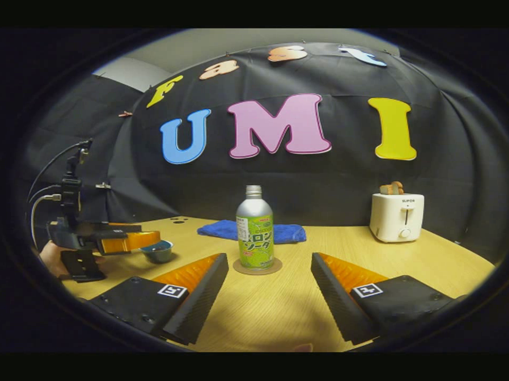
Operator: If someone named the wrong side of the white toaster for the bottle at (253, 213) from the camera's view, which side would a correction say: right or left?
Robot: Left.
Operator: If the photo were mistakenly rotated 180 degrees and then flipped top-to-bottom, which side of centre would the white toaster be on, right or left?
Robot: Left.
